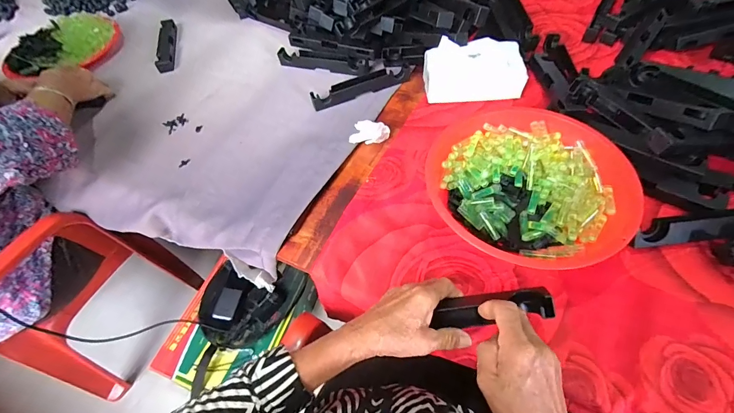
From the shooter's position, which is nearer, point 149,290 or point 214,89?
point 214,89

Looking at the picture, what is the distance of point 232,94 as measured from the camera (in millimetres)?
707

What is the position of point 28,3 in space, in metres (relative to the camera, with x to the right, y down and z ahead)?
(-1.078, -0.646, 1.095)

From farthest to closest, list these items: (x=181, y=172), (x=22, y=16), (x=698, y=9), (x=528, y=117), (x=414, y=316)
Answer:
(x=22, y=16)
(x=698, y=9)
(x=181, y=172)
(x=528, y=117)
(x=414, y=316)

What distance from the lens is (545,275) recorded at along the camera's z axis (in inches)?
17.00

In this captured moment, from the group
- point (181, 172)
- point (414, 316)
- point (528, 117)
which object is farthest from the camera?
point (181, 172)

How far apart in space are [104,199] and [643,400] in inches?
32.66

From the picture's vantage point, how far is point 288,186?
21.00 inches

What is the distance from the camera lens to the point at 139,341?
96.1cm

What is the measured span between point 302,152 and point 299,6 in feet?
1.06

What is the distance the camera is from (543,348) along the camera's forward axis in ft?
0.97

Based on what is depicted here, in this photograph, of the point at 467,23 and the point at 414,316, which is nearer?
the point at 414,316

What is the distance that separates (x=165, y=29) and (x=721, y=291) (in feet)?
3.80

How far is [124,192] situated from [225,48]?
42.7 centimetres

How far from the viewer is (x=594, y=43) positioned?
71.3 cm

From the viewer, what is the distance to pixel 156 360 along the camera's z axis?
84.3 centimetres

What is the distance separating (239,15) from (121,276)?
0.82 m

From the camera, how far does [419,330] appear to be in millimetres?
338

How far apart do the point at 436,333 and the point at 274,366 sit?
16.3cm

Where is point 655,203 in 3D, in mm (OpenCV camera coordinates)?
(400, -4, 479)

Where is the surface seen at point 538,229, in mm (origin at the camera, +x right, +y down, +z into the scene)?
(222, 30, 444)

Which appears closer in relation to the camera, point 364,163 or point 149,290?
point 364,163

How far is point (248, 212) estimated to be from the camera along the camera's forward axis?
0.52 metres
